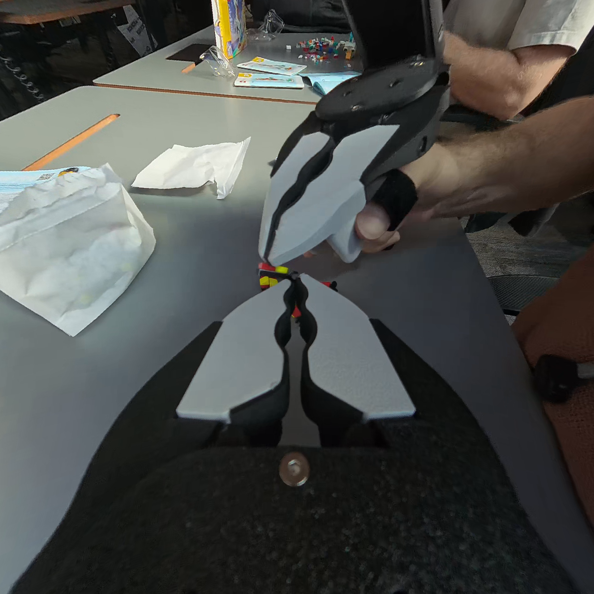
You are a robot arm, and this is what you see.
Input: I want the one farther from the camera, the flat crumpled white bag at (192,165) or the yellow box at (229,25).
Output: yellow box
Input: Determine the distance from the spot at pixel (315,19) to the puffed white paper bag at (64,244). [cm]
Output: 149.2
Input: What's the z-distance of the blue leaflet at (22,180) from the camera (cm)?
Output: 32.8
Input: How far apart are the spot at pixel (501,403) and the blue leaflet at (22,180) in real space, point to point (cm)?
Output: 57.9
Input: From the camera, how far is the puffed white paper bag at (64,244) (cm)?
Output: 17.8
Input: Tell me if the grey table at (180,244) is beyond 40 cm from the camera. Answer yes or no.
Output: No
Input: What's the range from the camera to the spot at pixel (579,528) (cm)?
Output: 14.2
